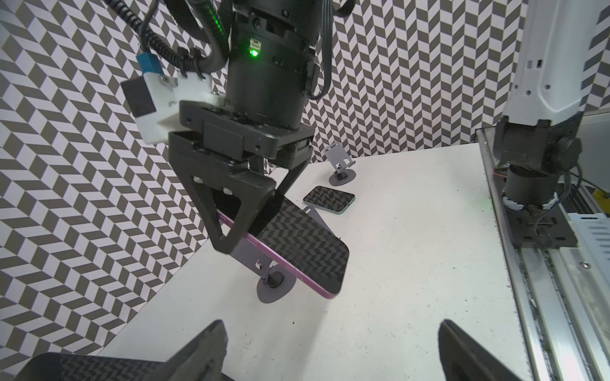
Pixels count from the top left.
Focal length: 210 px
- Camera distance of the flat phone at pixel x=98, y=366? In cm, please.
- About 27.5 centimetres.
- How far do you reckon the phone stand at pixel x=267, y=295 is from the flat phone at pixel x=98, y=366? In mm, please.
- My estimate is 227 millimetres.
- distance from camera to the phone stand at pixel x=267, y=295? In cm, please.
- Roughly 40.4 centimetres from the viewpoint.
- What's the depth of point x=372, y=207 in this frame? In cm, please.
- Looks like 49.8 centimetres.
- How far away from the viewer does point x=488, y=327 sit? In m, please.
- Depth: 0.262 metres.
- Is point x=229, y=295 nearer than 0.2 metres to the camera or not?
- No
